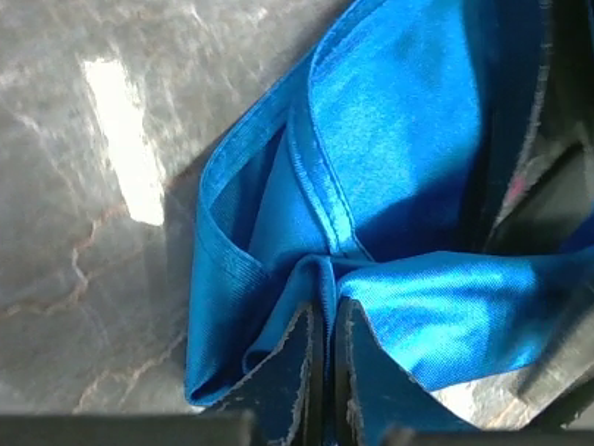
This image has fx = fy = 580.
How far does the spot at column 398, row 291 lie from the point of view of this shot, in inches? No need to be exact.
Depth: 6 inches.

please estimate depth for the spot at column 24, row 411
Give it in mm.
That's 122 millimeters.

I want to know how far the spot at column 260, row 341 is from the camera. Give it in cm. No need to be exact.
The camera is 14 centimeters from the spot at column 260, row 341.

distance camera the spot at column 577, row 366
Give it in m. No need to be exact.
Maybe 0.17 meters.

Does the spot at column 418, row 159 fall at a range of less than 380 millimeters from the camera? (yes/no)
yes

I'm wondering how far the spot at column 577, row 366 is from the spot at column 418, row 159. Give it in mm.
That's roughly 80 millimeters.

